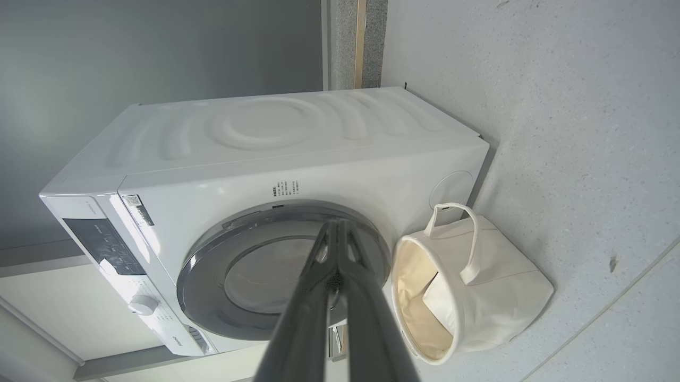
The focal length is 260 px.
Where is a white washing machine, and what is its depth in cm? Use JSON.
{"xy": [194, 198], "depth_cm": 43.0}
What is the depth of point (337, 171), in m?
0.47
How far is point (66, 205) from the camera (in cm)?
38.2
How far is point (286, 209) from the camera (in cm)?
45.8
